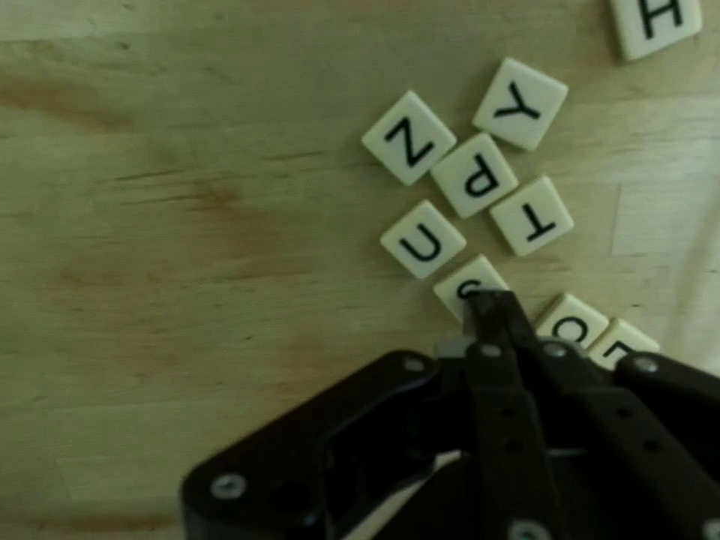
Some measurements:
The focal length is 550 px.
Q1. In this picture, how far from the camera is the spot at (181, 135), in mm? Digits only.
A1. 152

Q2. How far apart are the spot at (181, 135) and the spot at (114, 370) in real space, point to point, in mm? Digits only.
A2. 87

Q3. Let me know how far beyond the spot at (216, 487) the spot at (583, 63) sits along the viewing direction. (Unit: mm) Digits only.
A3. 54

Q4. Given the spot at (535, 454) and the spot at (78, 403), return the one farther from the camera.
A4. spot at (78, 403)

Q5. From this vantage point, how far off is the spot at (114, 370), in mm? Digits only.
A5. 190

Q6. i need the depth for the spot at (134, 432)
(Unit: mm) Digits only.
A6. 203

